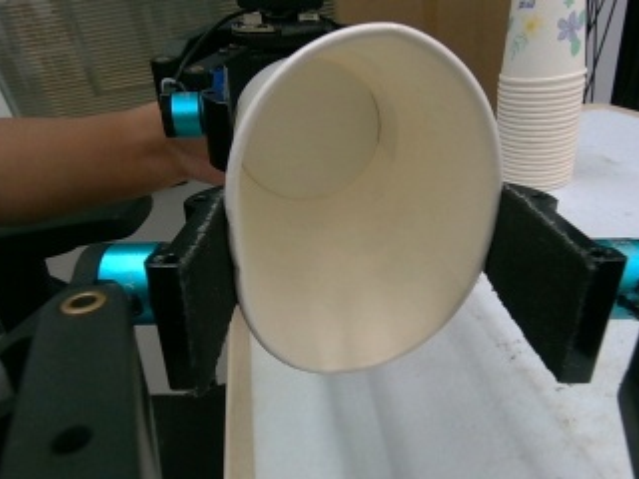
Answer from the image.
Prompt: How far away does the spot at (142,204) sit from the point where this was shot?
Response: The spot at (142,204) sits about 0.426 metres away.

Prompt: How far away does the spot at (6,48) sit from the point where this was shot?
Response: The spot at (6,48) sits about 1.759 metres away.

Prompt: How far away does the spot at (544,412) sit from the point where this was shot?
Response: The spot at (544,412) sits about 0.202 metres away.

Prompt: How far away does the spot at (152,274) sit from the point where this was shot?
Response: The spot at (152,274) sits about 0.073 metres away.

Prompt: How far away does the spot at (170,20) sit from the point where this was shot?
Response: The spot at (170,20) sits about 1.807 metres away.

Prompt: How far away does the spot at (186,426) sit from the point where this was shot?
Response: The spot at (186,426) sits about 0.356 metres away.

